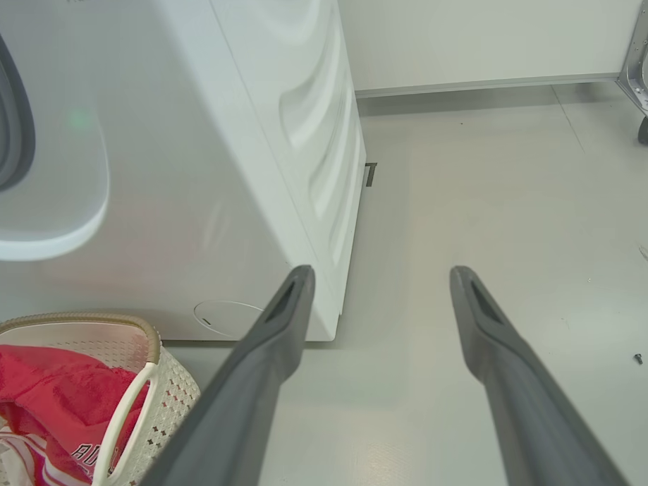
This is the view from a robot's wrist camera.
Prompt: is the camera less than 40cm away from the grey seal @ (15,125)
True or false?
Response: True.

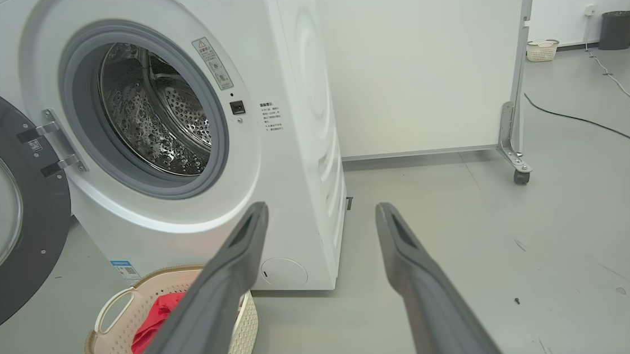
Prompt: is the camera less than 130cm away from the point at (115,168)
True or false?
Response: True.

